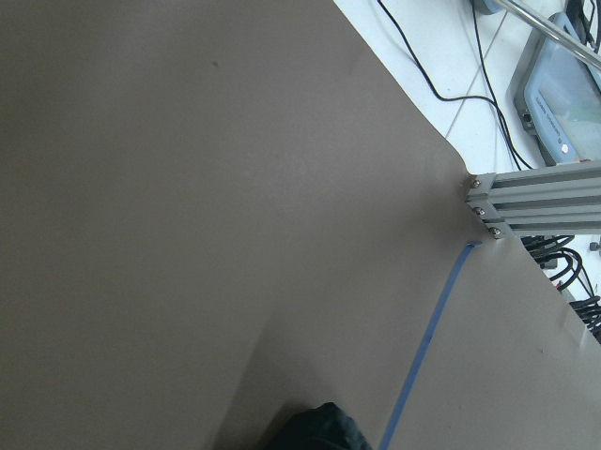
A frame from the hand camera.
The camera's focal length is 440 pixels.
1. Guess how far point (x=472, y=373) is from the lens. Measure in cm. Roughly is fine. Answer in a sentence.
From the viewpoint of this photo, point (x=472, y=373) is 43 centimetres away.
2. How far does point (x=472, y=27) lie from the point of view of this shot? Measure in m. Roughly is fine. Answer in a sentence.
The distance between the lens and point (x=472, y=27) is 0.62 metres.
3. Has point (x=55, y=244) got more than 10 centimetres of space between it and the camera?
Yes
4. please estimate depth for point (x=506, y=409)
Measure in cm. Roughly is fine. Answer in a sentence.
The camera is separated from point (x=506, y=409) by 46 centimetres.
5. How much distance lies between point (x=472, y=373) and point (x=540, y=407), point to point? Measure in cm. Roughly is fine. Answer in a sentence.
The straight-line distance between point (x=472, y=373) and point (x=540, y=407) is 14 centimetres.
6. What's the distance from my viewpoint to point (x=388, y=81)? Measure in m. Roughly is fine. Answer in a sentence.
From where the picture was taken, point (x=388, y=81) is about 0.37 metres away.
